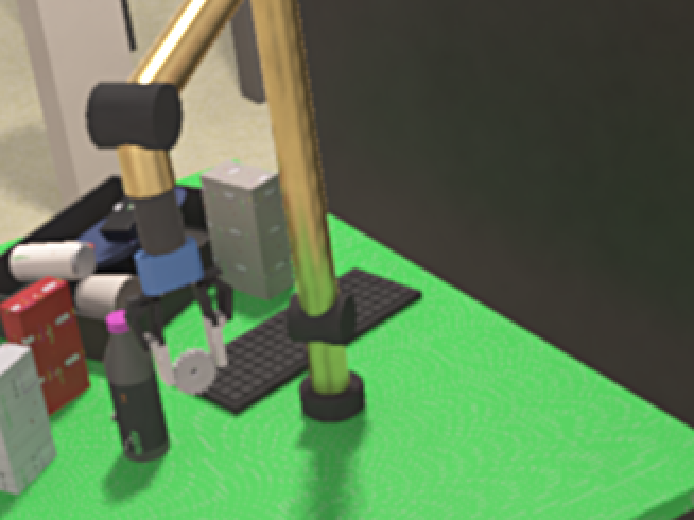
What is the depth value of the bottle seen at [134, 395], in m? approx. 1.64 m
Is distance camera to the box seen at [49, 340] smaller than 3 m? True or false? true
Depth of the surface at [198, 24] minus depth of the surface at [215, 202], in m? approx. -0.68 m
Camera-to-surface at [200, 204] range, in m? approx. 2.22 m
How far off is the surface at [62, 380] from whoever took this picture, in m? approx. 1.80 m
